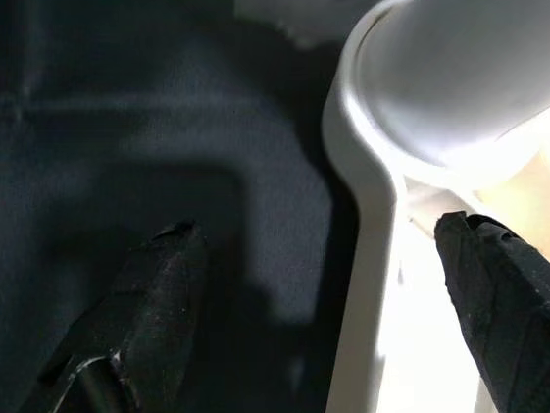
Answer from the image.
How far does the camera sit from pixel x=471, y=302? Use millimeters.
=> 85 millimeters.
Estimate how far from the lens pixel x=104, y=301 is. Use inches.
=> 2.8 inches.
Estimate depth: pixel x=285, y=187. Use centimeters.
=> 17.5 centimeters.
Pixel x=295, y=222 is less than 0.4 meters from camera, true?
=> Yes.
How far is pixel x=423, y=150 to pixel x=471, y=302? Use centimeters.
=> 7.0 centimeters.
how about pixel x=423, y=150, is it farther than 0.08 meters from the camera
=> Yes.
